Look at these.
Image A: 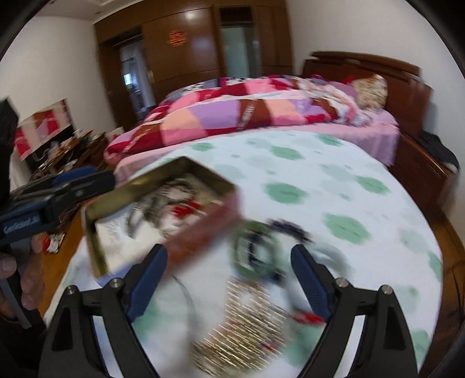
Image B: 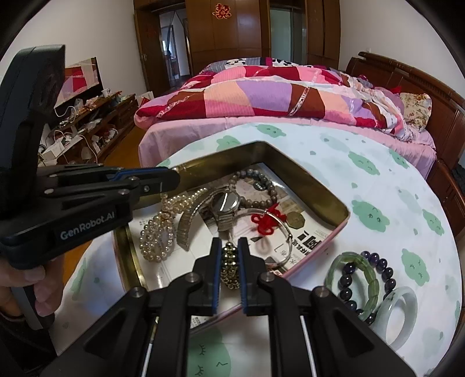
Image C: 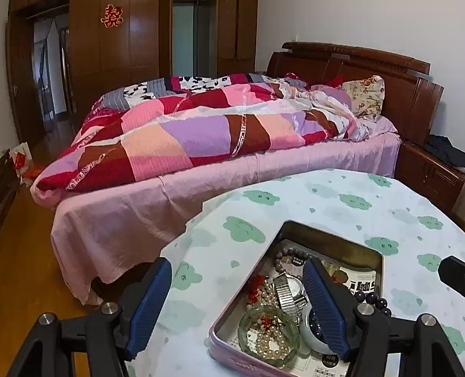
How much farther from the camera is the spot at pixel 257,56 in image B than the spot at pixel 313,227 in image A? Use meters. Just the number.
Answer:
2.045
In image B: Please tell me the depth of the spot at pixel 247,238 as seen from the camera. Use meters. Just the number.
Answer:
0.174
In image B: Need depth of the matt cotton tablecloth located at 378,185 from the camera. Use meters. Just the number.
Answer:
0.207
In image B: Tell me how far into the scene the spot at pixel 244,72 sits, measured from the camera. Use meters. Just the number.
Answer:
0.822
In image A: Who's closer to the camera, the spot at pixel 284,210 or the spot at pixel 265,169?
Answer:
spot at pixel 284,210
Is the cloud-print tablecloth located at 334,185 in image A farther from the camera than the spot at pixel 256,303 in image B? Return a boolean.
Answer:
True
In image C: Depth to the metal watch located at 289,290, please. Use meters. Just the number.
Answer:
0.243
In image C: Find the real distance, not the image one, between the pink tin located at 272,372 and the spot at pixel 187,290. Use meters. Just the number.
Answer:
0.142
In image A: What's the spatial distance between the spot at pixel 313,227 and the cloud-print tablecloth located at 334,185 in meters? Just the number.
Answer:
0.098
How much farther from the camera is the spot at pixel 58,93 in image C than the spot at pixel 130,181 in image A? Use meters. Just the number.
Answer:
3.186
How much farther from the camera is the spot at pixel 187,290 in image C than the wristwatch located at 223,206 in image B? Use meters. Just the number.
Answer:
0.065
